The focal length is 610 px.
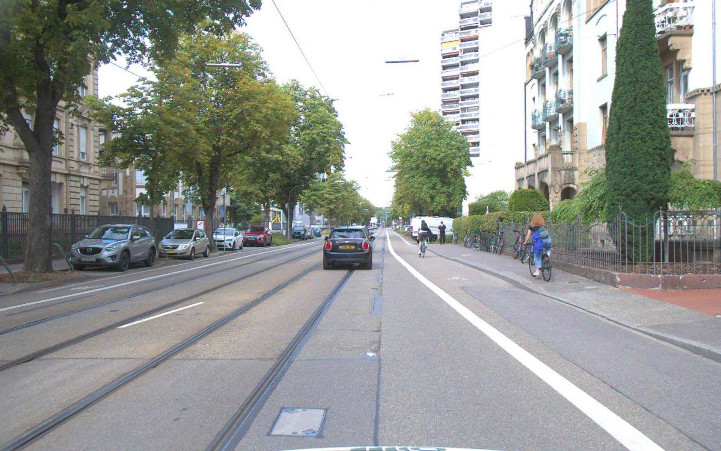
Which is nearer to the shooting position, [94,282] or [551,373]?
[551,373]

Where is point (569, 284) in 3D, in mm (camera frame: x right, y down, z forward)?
(5040, 1477, 15068)

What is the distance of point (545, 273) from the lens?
16.1 metres

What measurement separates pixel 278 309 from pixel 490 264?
12054 millimetres

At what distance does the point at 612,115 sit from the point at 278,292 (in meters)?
9.56

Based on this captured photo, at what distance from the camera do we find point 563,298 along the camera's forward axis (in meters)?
12.9

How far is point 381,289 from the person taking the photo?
1457cm

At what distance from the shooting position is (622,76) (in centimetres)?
1538

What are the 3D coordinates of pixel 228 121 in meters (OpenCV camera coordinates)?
(-7.66, -5.30, 33.76)

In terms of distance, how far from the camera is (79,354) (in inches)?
286

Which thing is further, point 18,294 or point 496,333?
point 18,294

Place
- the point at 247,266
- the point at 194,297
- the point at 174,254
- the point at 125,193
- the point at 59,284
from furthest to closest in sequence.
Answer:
the point at 125,193
the point at 174,254
the point at 247,266
the point at 59,284
the point at 194,297

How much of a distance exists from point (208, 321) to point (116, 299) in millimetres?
4111

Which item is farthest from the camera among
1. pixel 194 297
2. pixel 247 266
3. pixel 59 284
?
pixel 247 266

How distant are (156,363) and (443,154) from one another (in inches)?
2203

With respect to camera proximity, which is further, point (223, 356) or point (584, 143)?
point (584, 143)

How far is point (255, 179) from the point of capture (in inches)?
2151

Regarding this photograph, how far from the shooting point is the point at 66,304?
12091 mm

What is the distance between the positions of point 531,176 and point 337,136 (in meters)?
35.0

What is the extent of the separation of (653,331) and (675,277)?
5041mm

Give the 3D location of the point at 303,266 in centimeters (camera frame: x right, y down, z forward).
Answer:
(-231, 157, 2236)

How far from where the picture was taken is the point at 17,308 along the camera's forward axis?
1171 centimetres

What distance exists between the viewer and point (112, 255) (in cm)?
2168
